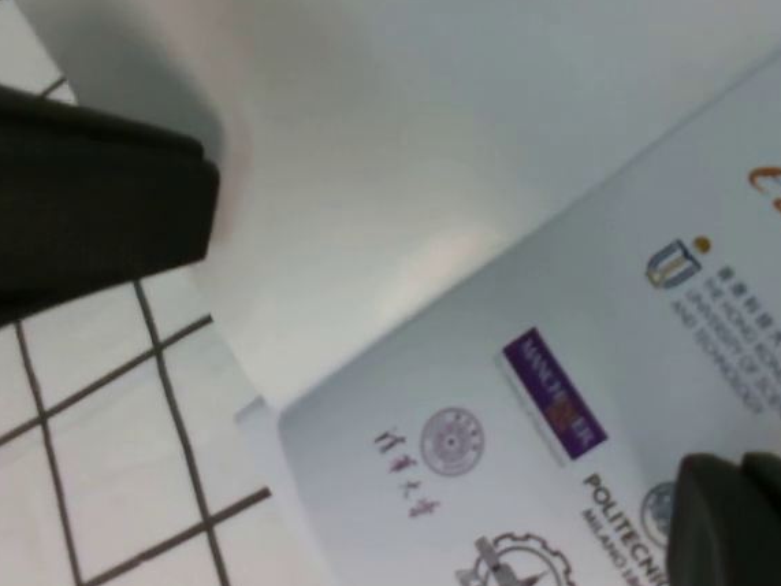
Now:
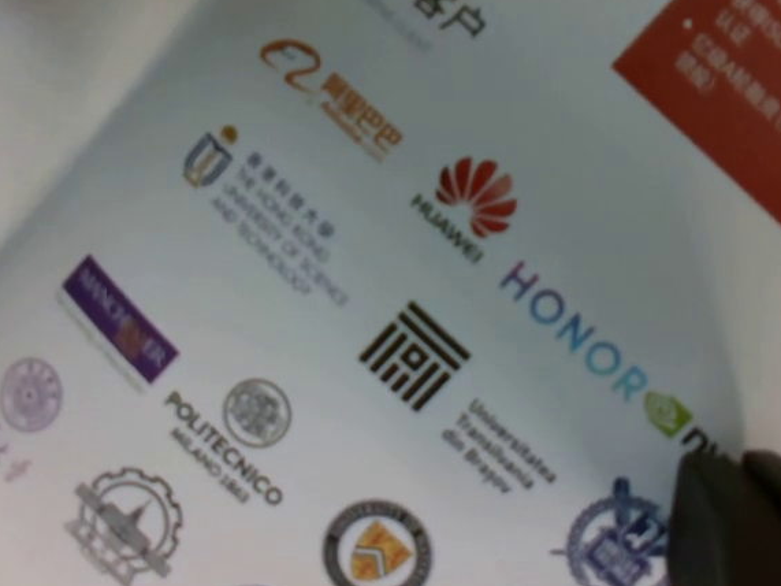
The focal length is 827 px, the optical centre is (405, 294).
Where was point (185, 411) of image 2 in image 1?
[602, 495]
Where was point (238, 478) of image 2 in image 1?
[642, 576]
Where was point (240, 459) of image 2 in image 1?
[647, 557]
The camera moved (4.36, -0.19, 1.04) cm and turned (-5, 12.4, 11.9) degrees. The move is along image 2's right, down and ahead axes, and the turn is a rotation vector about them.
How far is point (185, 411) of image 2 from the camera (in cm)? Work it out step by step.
Match in image 1: (602, 495)
Lens distortion: small
Corrected for the turn = (602, 495) rotated by (5, -12.4, -11.9) degrees = (447, 391)
Shift in x = 447 - 185 = 262 px
Pixels from centre = 447 - 405 = 42 px
Depth = (focal length * move right - pixels from centre * move ahead) / shift = (827 * 4.36 - 42 * 1.04) / 262 = (3605.72 - 43.68) / 262 = 3562.04 / 262 = 13.6 cm
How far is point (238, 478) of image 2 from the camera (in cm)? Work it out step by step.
Match in image 1: (642, 576)
Lens distortion: small
Corrected for the turn = (642, 576) rotated by (5, -12.4, -11.9) degrees = (497, 455)
Shift in x = 497 - 238 = 259 px
Pixels from centre = 497 - 405 = 92 px
Depth = (focal length * move right - pixels from centre * move ahead) / shift = (827 * 4.36 - 92 * 1.04) / 259 = (3605.72 - 95.68) / 259 = 3510.04 / 259 = 13.6 cm
